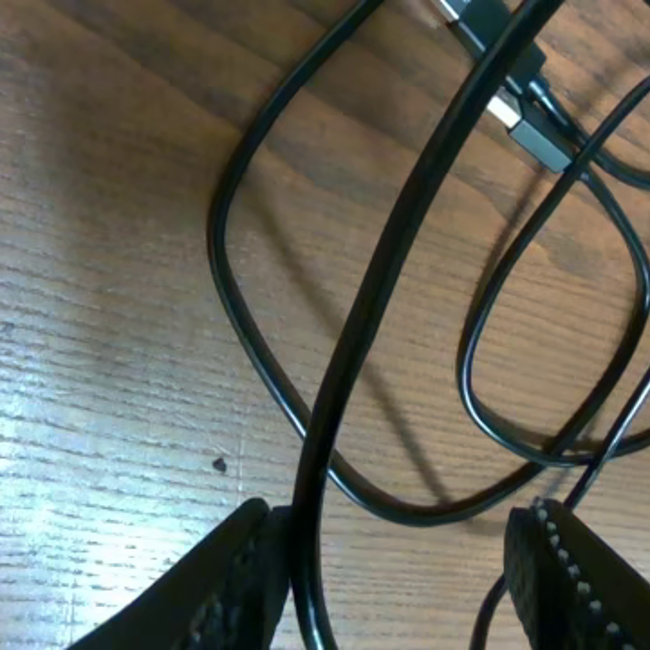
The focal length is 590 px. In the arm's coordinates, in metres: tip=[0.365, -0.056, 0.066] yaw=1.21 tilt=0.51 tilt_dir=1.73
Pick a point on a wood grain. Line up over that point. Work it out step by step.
Wood grain: pixel (46, 394)
Going straight down, the gripper lands at: (283, 397)
Offset right in the picture ≈ -0.055 m
Offset up in the picture ≈ 0.007 m
Picture right, in the arm's axes = (cos(yaw), sin(yaw)) = (cos(1.21), sin(1.21)) = (0.353, 0.936)
Picture up, in the arm's axes = (-sin(yaw), cos(yaw)) = (-0.936, 0.353)
Move = offset right × picture right + offset up × picture up = -0.055 × (0.353, 0.936) + 0.007 × (-0.936, 0.353) = (-0.026, -0.049) m
New position = tip + move = (0.365, -0.056) + (-0.026, -0.049) = (0.339, -0.105) m
Length of the move = √((-0.026)² + (-0.049)²) = 0.055 m
Lined up already (within 0.02 m)? 0.055 ≥ 0.02, so no
